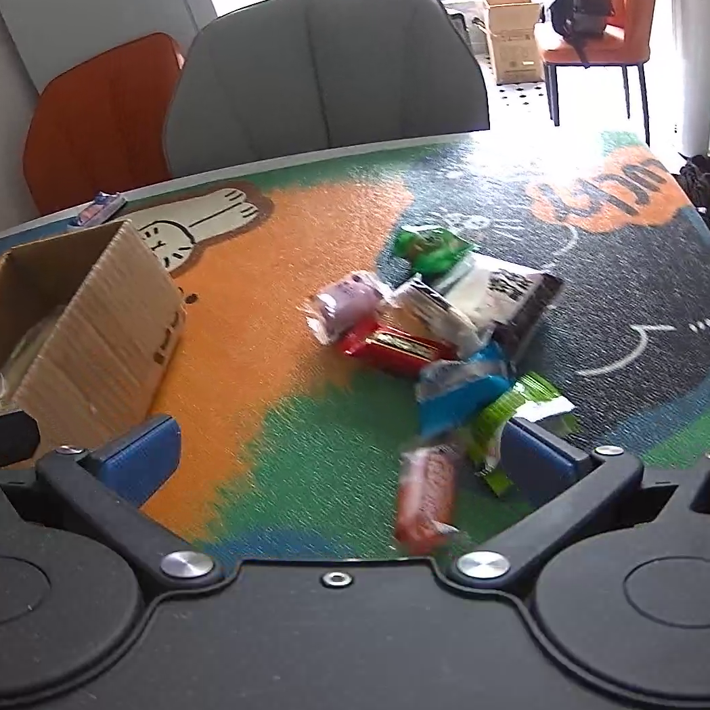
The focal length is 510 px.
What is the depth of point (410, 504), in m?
0.216
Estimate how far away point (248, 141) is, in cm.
71.1
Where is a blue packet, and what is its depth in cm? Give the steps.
Position in the image: (451, 390)
Edge pixels: (451, 360), (472, 417)
Span in pixels = sqrt((472 - 451)^2 + (417 - 360)^2) = 61 px
True span: about 3.2 cm
Distance = focal length * true span / span in pixels = 510 * 3.2 / 61 = 26.8 cm
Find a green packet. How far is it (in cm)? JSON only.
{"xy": [530, 400], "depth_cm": 23.4}
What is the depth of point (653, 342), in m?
0.263
